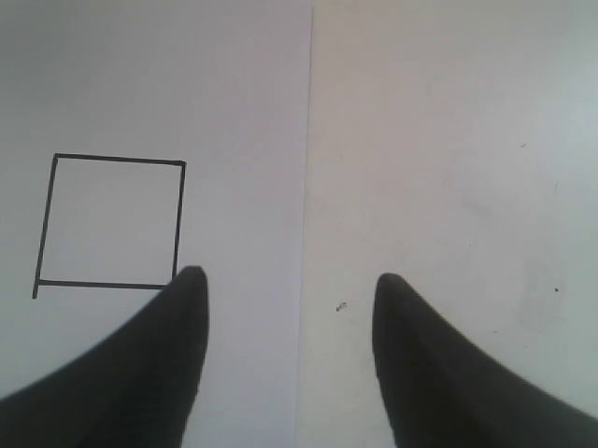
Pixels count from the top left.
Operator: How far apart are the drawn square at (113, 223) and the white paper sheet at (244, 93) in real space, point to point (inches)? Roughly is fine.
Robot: Roughly 5 inches.
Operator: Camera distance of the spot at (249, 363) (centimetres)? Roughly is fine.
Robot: Depth: 28 centimetres.
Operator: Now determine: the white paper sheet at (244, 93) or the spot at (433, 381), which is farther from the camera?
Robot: That's the white paper sheet at (244, 93).
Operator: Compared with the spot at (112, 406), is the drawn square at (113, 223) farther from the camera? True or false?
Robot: True.
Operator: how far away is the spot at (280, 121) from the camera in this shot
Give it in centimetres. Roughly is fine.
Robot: Around 32 centimetres.
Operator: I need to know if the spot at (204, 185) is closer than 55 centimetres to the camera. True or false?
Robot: True.
